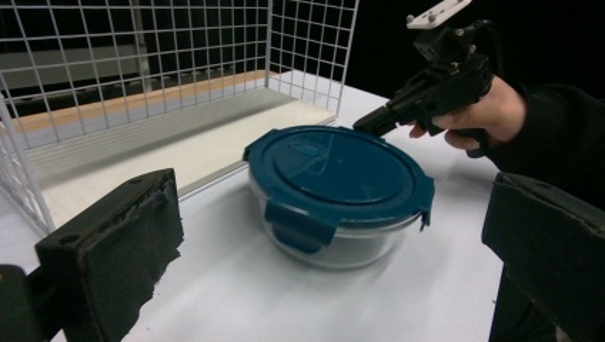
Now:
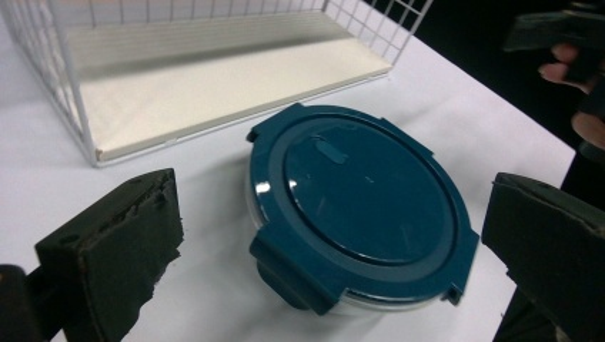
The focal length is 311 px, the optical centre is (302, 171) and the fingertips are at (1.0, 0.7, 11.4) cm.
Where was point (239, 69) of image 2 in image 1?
[196, 146]
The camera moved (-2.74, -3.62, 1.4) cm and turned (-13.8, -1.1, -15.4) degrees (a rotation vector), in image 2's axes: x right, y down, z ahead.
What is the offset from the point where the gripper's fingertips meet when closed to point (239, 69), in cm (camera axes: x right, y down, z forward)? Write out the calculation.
Match in image 1: (196, 146)
Lens distortion: small
Corrected for the turn = (196, 146) rotated by (13.8, 1.1, 15.4) degrees = (218, 40)
Shift in y = 40 - 69 = -29 px
Pixels from centre = 40 - 171 = -131 px
Depth = (focal length * move down - pixels from centre * move ahead) / shift = (311 * (-3.62) - (-131) * 1.4) / (-29) = (-1125.82 - (-183.4)) / (-29) = -942.42 / (-29) = 32.5 cm
Right of the camera = (x - centre x) * depth / focal length = (239 - 302) * 32.5 / 311 = -6.6 cm
Down from the camera = (y - centre y) * depth / focal length = (69 - 171) * 32.5 / 311 = -10.7 cm
Offset = (right, down, depth) - fingertips = (-6.6, -10.7, 32.5) - (1.0, 0.7, 11.4) = (-7.6, -11.4, 21.1) cm
Is that point where the fingertips would close? no
